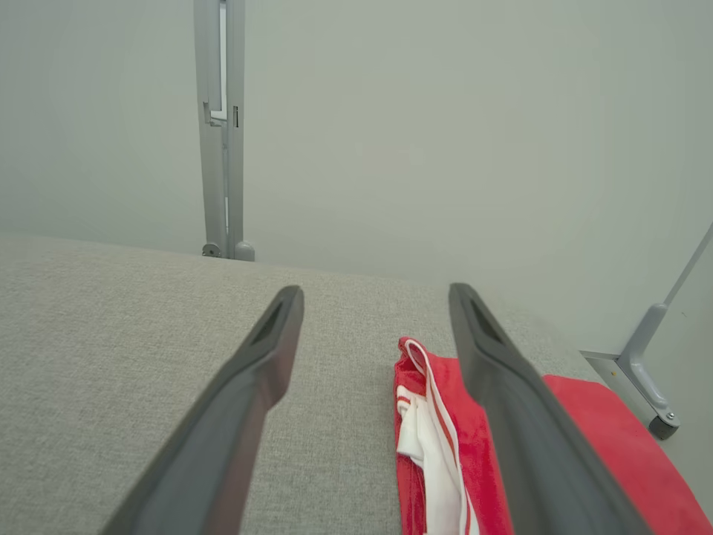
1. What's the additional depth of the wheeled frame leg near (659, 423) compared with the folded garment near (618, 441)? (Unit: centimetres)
I'd say 51.1 centimetres.
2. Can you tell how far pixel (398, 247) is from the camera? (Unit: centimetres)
Roughly 75.7 centimetres from the viewpoint.
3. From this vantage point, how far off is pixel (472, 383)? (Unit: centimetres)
Pixel (472, 383) sits about 8.5 centimetres away.
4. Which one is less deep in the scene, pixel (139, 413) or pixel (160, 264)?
Pixel (139, 413) is closest.
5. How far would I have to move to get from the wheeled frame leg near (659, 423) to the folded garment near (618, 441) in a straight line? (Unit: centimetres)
Somewhere around 72.8 centimetres.
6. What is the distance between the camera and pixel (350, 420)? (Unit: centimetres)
Depth: 25.5 centimetres.
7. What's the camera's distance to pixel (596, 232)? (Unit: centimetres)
73.8 centimetres from the camera.
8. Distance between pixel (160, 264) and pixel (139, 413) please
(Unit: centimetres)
Best guess: 20.9 centimetres.
